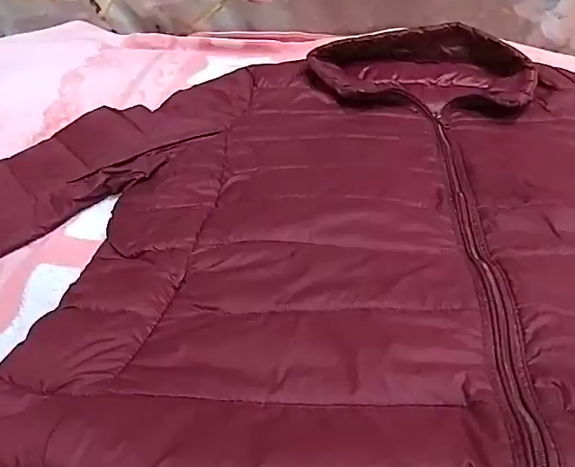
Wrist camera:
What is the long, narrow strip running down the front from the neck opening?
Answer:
It is the jacket's front zipper.
Depth estimate for the spot at pixel (77,94), please. Roughly is fine.
Answer:
58 cm
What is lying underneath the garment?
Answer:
A pink and white blanket or similar cloth is spread under the jacket.
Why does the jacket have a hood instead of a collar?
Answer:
It doesn't have a hood; it has a stand-up collar.
Depth of the spot at pixel (22,186) from the viewer? Roughly is fine.
Answer:
45 cm
Estimate the distance between the camera and the spot at pixel (128,317). Roughly is fine.
Answer:
28 cm
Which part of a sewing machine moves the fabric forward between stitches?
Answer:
The feed dogs
